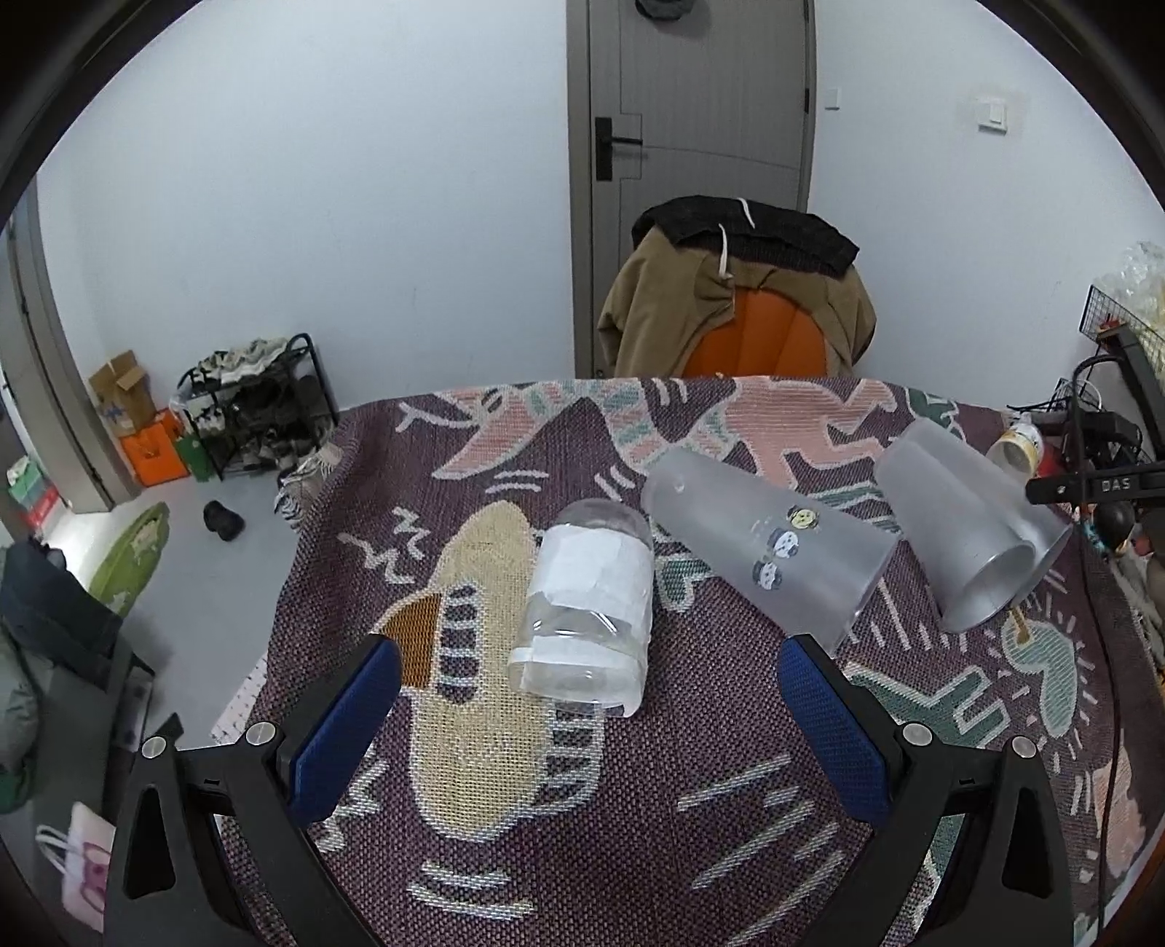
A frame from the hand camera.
Query: If the camera pans left, will the shoe rack at (255, 407) drift toward the middle of the frame?
Result: yes
Query: If this photo were printed on thin paper, held up to a light and viewed from the back, on which side would the shoe rack at (255, 407) be: right or left?
Result: right
